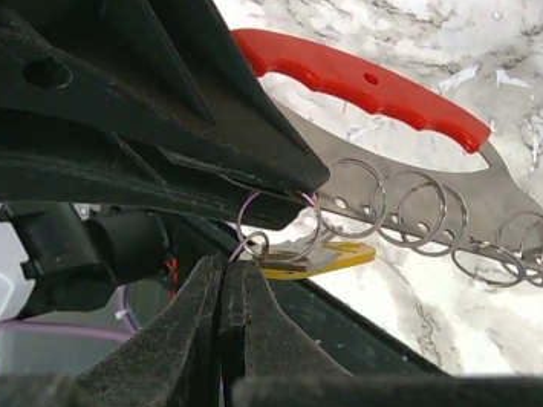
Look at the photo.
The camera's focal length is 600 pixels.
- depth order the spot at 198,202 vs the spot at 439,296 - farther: The spot at 439,296.
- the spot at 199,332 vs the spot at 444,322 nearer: The spot at 199,332.
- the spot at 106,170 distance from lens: 15.3 centimeters.
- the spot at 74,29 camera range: 15.0 centimeters.
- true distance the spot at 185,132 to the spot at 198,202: 2.3 centimeters.
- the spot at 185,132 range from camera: 14.5 centimeters.
